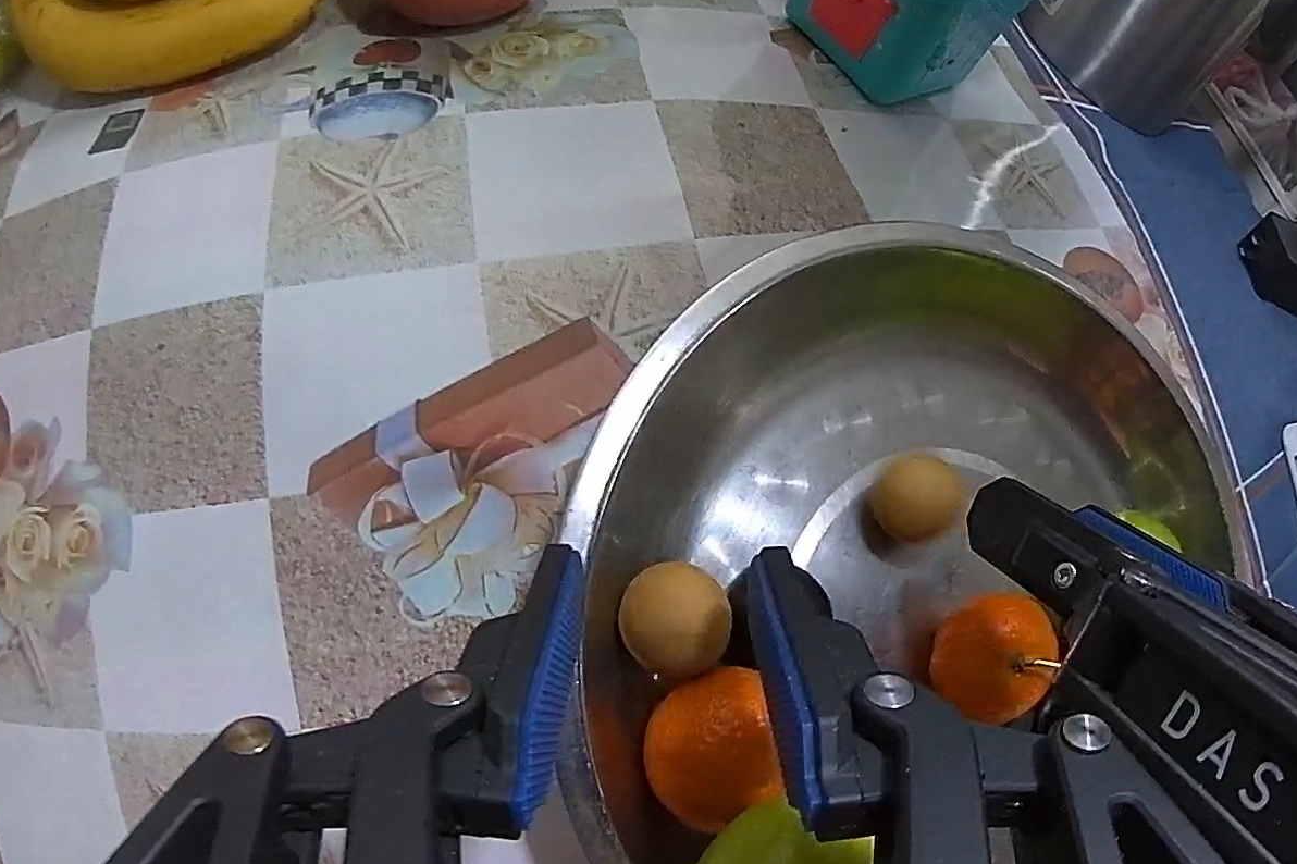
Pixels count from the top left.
Q: Give me the width of the small round tan fruit at (675, 616), please. (in mm)
A: 24
